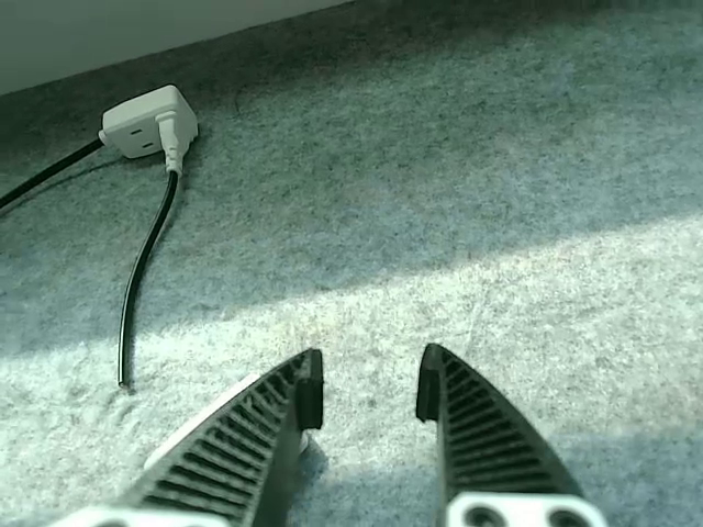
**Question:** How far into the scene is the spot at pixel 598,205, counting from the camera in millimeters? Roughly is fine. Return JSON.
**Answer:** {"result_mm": 207}

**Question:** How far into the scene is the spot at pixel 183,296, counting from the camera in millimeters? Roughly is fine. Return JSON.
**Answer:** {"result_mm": 223}

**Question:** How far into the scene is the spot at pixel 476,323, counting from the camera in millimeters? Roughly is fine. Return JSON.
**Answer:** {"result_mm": 188}

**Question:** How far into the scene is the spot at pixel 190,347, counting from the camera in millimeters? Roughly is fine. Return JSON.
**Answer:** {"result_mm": 206}

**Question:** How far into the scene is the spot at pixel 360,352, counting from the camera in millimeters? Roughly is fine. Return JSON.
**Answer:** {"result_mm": 190}

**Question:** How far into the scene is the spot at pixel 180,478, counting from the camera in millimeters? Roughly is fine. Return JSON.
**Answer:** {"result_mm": 87}

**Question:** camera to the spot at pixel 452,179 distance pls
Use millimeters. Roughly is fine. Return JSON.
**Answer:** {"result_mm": 233}

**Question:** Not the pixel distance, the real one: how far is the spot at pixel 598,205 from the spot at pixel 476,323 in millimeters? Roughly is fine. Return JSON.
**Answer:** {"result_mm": 75}

